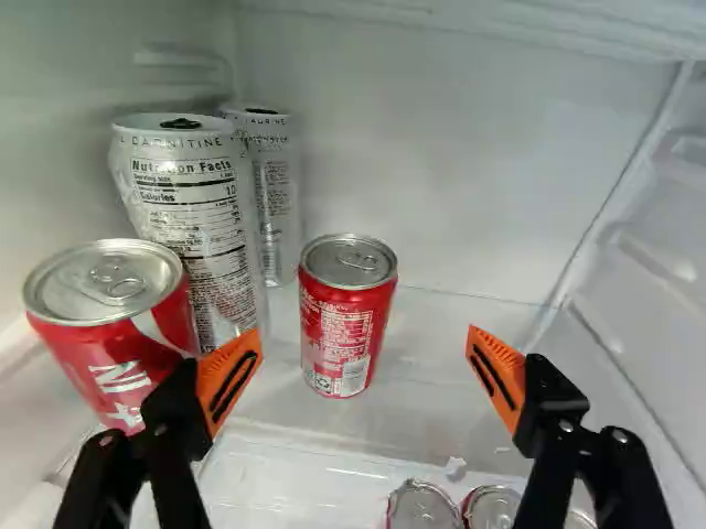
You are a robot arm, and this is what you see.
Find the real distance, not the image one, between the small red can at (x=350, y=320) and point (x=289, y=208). ~5.5 inches
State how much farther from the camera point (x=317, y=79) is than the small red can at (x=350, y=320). ~3.1 inches
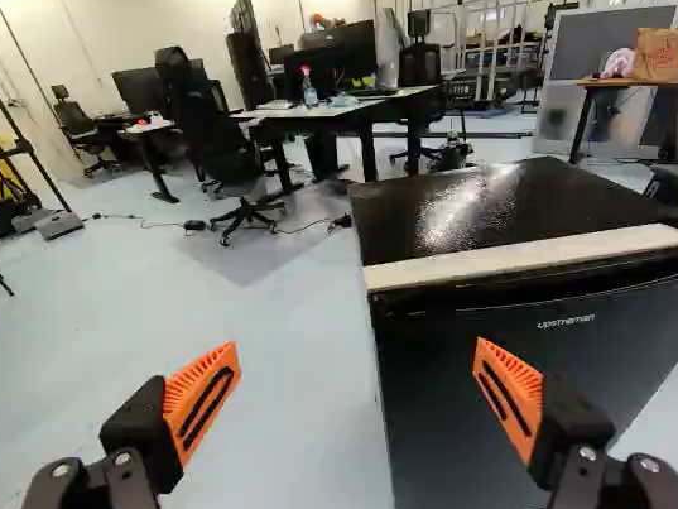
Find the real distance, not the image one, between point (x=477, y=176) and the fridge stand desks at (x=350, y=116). ~56.7 inches
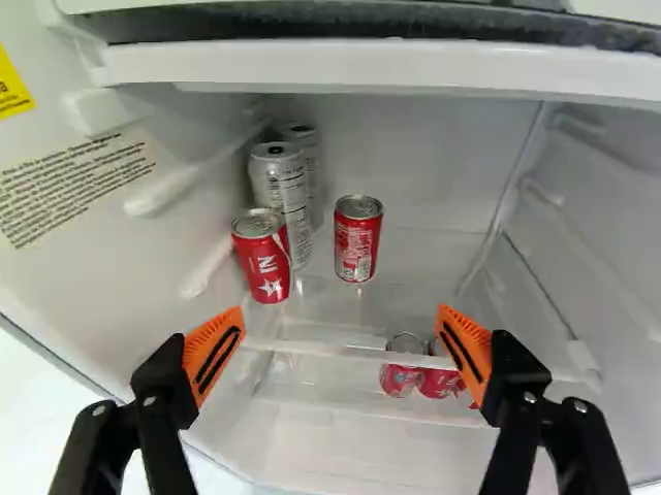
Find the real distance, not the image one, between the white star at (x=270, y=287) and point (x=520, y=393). ~9.5 inches
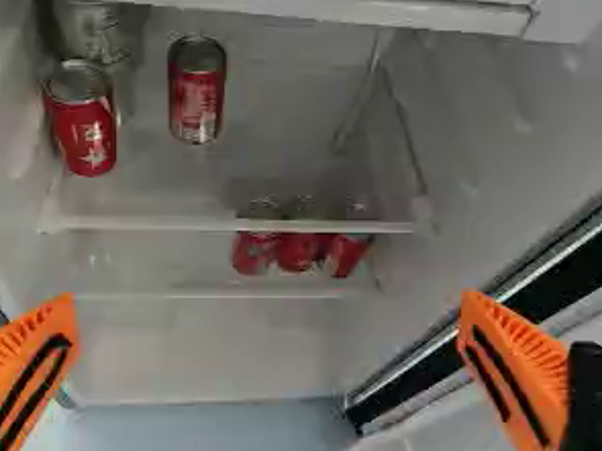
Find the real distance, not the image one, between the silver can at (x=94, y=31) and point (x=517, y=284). ~16.3 inches
